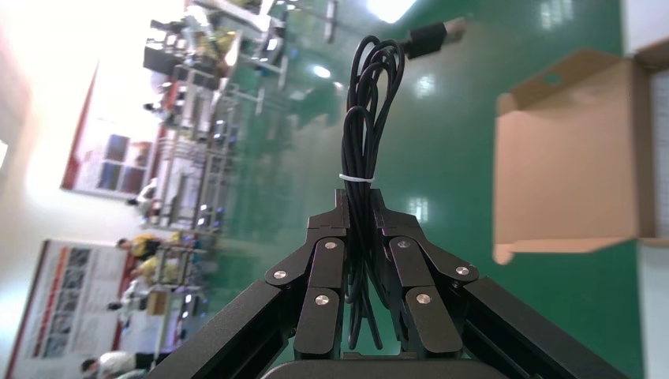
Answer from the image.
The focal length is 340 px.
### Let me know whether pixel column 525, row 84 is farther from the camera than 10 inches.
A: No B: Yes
B

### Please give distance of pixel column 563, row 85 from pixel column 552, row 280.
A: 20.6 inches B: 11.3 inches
B

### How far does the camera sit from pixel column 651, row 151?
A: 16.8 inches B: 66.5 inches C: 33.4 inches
A

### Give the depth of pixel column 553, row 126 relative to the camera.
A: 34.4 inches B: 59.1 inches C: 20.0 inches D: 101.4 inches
C

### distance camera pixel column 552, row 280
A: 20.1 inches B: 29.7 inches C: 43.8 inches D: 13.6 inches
A

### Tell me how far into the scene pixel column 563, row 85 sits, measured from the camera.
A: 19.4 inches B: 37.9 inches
A

